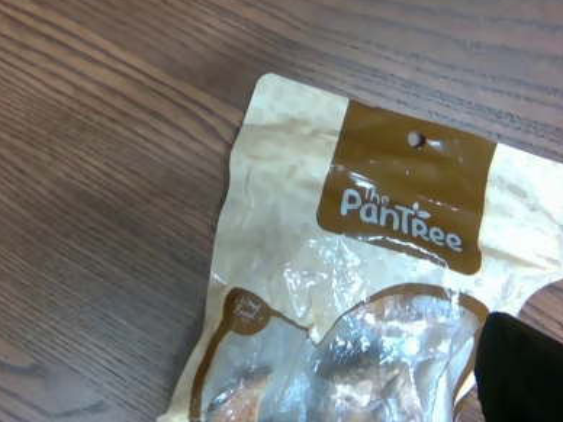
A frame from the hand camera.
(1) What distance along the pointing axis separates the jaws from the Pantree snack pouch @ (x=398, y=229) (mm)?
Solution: 96 mm
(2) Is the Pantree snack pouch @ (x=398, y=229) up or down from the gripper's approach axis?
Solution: down
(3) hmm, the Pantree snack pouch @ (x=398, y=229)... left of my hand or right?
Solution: right
